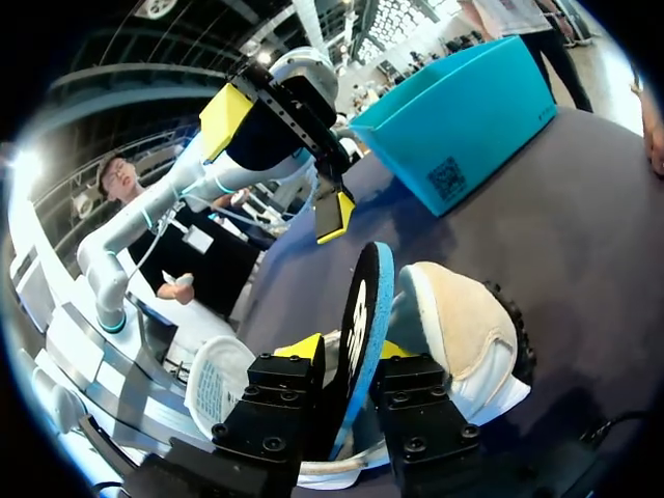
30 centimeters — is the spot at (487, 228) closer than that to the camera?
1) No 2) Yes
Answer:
2
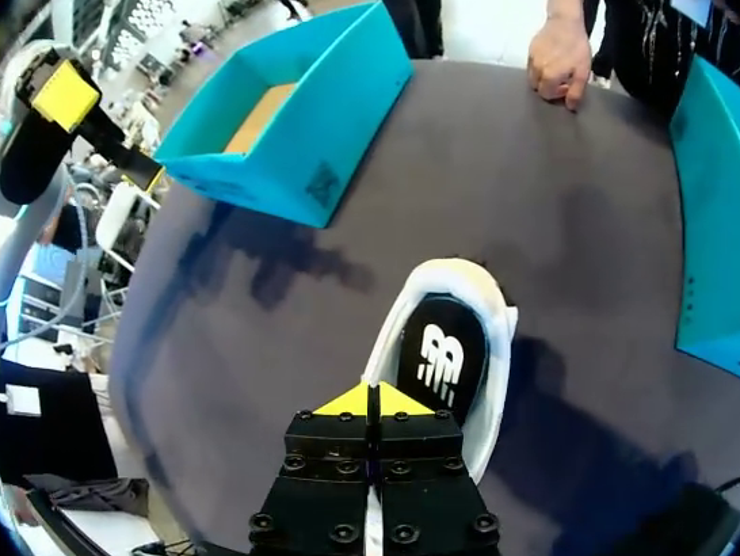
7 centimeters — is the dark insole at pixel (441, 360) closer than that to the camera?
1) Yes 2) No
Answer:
2
